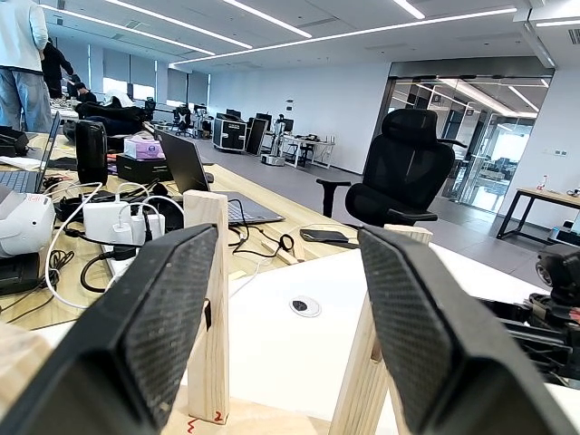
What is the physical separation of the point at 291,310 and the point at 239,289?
0.11m

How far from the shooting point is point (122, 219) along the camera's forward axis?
1.705 ft

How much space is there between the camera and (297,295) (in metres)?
0.54

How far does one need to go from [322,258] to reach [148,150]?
0.85 metres

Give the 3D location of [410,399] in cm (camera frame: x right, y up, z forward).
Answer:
(2.8, -4.0, 6.4)

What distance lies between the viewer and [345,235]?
912 mm

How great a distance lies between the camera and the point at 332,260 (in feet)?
2.26

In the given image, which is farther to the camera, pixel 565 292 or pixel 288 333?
pixel 288 333

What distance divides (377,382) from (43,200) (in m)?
0.60

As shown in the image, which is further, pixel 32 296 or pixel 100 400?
pixel 32 296

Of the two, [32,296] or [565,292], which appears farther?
[32,296]

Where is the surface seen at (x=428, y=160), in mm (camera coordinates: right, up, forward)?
(712, 327, 1402)

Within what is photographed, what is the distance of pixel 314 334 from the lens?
0.45 meters

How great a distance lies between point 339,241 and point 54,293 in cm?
66.1

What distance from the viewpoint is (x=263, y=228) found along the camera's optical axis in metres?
0.84

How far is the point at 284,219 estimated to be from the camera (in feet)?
3.14

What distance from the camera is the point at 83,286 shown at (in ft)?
1.51

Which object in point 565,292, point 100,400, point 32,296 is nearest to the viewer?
point 100,400

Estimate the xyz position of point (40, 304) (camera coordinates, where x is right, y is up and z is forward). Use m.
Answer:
(-0.369, -0.120, 0.407)

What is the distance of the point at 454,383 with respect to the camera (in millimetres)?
50

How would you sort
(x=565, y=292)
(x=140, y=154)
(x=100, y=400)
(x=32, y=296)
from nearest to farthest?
(x=100, y=400), (x=565, y=292), (x=32, y=296), (x=140, y=154)

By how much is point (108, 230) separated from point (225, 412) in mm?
423

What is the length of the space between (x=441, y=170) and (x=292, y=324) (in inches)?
48.59
